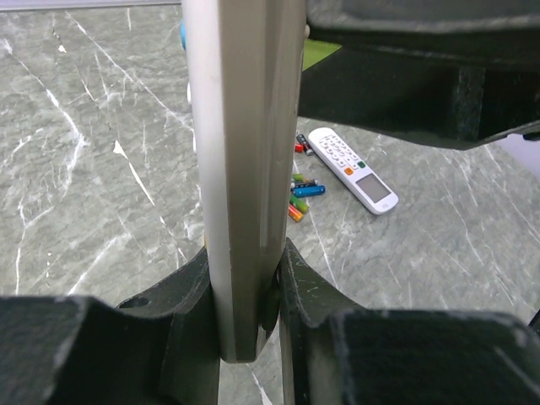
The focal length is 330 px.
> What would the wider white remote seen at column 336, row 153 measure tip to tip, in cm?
14.4
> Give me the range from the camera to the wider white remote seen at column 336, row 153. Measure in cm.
43.5
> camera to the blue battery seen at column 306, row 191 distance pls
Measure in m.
0.400
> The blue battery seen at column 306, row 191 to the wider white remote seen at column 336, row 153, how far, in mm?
76
